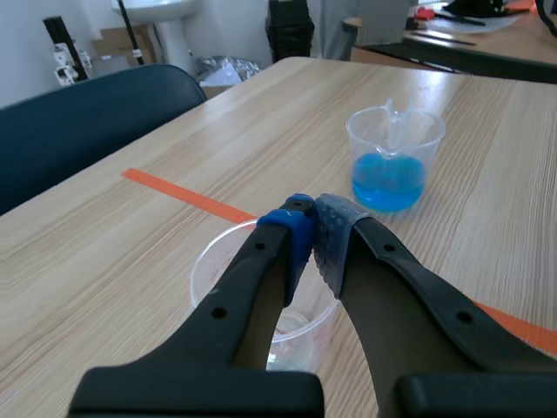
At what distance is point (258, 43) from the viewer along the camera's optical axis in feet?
7.712

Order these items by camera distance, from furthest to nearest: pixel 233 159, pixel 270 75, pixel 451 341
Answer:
pixel 270 75
pixel 233 159
pixel 451 341

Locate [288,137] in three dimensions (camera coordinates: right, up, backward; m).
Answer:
(0.011, 0.118, -0.520)

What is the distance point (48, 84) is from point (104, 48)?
0.381 m

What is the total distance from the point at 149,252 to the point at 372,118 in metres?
0.275

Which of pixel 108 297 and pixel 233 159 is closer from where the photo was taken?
pixel 108 297

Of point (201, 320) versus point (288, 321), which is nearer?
point (201, 320)

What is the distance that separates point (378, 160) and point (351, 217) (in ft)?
0.798

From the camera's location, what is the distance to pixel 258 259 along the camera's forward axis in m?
0.078

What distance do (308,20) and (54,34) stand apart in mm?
1463

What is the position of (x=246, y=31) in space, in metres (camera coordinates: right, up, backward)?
(-0.235, 1.238, -2.296)

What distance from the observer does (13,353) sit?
0.277 metres

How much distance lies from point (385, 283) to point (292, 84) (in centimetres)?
67.4

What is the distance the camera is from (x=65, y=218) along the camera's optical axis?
0.408 meters

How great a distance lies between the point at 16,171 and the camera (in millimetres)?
479

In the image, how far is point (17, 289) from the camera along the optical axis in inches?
12.92

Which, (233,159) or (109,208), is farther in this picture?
(233,159)

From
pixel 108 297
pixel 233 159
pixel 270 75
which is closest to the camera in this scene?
pixel 108 297

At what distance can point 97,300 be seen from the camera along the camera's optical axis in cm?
31.0

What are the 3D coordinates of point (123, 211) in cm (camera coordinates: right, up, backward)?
(-19.0, 0.5, -41.0)

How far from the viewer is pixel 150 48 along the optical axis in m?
2.180

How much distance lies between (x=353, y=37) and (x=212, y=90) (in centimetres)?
114.0

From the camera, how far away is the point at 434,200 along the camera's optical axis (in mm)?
381
